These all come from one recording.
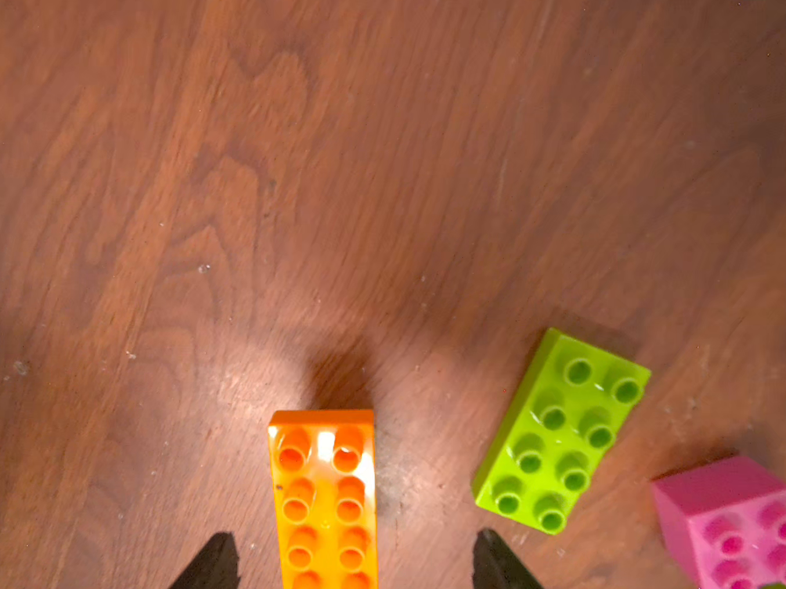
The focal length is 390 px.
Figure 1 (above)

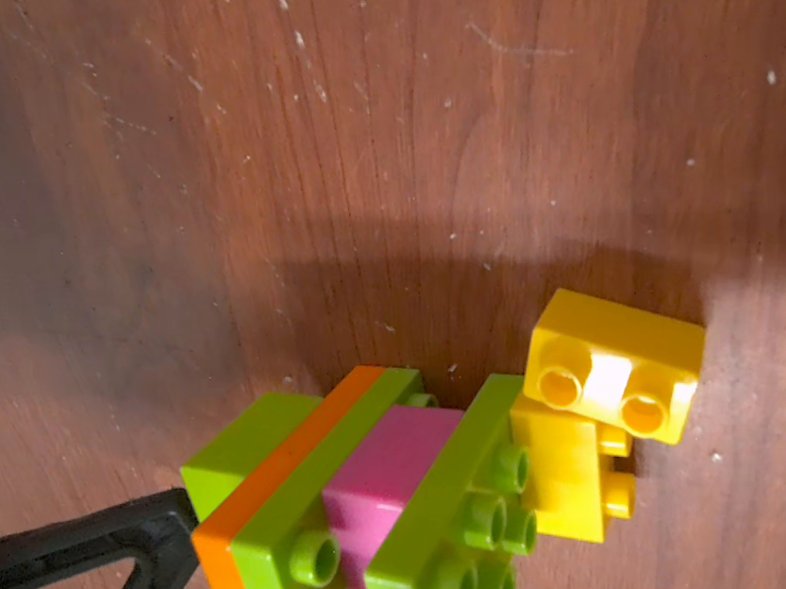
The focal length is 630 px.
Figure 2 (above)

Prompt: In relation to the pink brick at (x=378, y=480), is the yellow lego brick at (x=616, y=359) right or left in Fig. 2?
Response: Right.

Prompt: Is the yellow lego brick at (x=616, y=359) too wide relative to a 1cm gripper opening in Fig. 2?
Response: Yes.

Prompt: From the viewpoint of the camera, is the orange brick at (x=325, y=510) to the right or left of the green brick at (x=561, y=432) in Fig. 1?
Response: Left.

